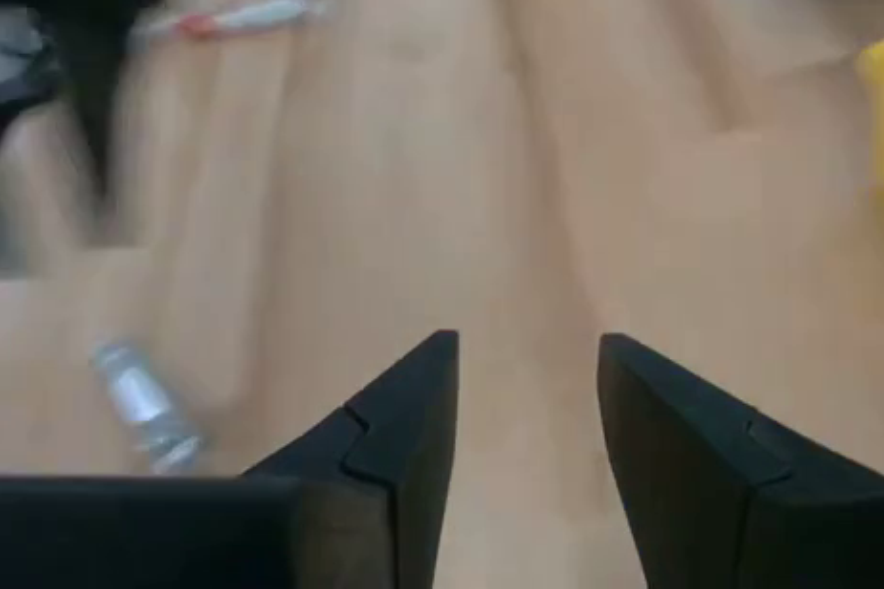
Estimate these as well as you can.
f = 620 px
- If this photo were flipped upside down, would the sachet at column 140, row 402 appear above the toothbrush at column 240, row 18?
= yes
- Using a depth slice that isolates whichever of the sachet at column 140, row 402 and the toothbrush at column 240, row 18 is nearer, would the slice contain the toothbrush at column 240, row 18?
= no
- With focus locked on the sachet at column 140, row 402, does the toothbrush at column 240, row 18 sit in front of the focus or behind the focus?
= behind the focus
